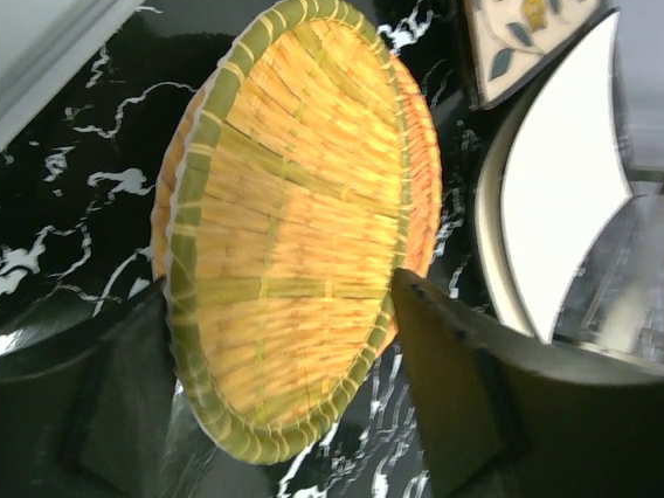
Input: Could you tell me how far to the left or right the white plate seen at column 564, row 181 is from the fingers?
(1) 8.8 inches to the right
(2) 8.8 inches to the left
Output: 1
Input: Compute the distance from the fingertips to the round wicker plate seen at column 298, row 188.
(1) 0.8 inches
(2) 2.1 inches
(3) 0.5 inches
(4) 1.3 inches
Output: 2
Input: How far away along the pointing direction is the white plate seen at column 564, row 181 from the gripper fingertips?
(1) 50.2 inches
(2) 26.9 inches
(3) 7.7 inches
(4) 14.4 inches
Output: 3
